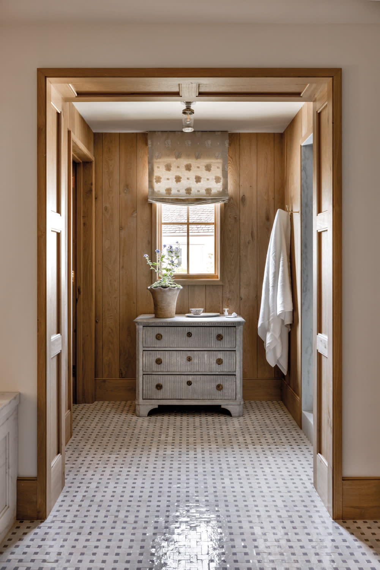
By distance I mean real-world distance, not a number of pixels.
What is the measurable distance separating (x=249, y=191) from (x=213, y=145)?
0.55 metres

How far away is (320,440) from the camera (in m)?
2.59

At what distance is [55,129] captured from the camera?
2.58 meters

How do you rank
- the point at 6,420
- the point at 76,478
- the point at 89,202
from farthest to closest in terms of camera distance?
the point at 89,202, the point at 76,478, the point at 6,420

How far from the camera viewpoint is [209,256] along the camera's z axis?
14.7ft

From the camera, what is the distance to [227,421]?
3.84 m

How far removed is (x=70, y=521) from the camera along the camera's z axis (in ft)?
7.57

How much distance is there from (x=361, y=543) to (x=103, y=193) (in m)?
3.45

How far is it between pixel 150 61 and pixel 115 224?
223cm

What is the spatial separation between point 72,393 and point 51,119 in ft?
8.67

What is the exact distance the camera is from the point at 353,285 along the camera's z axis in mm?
2340

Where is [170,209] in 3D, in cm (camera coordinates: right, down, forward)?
(-19, -73, 446)

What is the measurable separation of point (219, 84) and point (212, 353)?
2239mm

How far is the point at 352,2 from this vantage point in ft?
7.33

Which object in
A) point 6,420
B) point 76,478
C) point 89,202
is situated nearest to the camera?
point 6,420

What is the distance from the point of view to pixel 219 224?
14.5 feet

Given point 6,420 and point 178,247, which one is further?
point 178,247

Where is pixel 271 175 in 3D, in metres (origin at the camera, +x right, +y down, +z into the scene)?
(0.78, -1.03, 4.39)

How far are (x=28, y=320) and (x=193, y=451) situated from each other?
5.06ft

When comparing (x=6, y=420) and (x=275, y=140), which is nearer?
(x=6, y=420)

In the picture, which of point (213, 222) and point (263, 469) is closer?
point (263, 469)

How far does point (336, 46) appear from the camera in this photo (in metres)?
2.31

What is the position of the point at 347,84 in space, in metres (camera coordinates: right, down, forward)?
(0.79, -1.00, 2.31)
